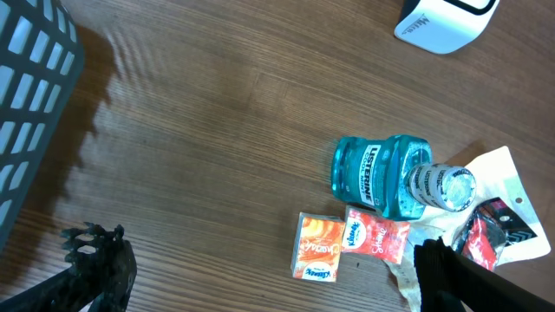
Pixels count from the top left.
[request] If I nudge the white scanner horizontally to increase its separation from the gripper, does it move left or right?
[reply] right
[request] In pixel coordinates where y counts downward from the top row, which of the blue bottle near column 386, row 177 or the white scanner has the larger y value?
[reply] the blue bottle
